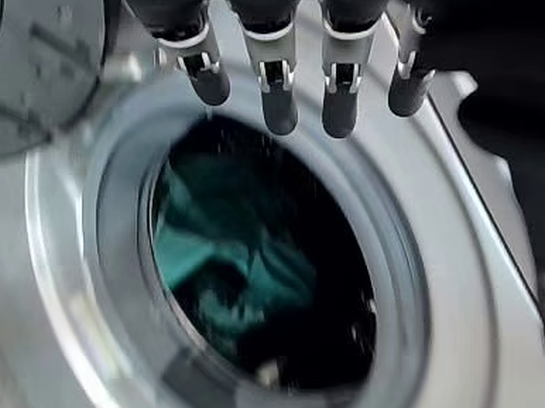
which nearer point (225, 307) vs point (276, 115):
Point (276, 115).
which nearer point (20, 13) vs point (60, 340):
Point (20, 13).
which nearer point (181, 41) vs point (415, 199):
Point (181, 41).
